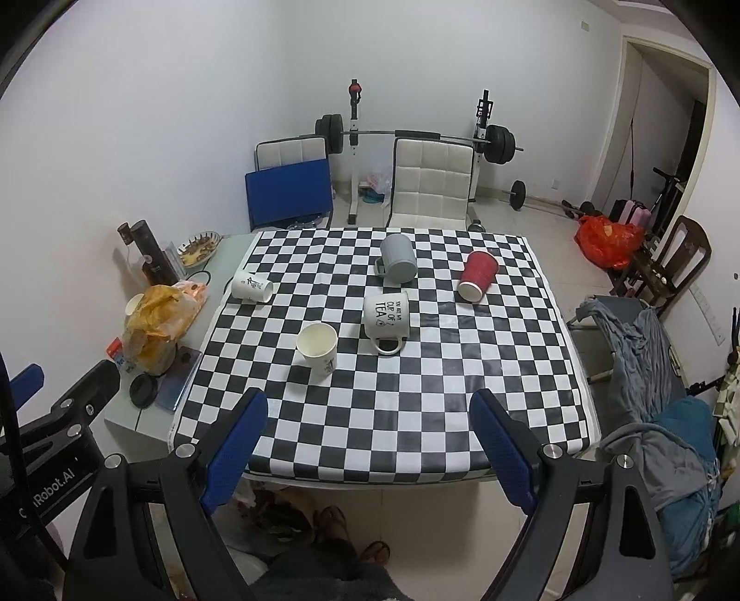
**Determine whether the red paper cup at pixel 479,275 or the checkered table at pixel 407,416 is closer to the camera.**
checkered table

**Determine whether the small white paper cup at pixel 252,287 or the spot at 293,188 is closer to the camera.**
small white paper cup at pixel 252,287

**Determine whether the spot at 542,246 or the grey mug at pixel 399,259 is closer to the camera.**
grey mug at pixel 399,259

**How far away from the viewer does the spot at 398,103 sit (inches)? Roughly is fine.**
74

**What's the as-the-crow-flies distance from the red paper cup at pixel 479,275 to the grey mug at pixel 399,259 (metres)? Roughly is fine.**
0.20

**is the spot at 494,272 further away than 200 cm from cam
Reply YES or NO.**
NO

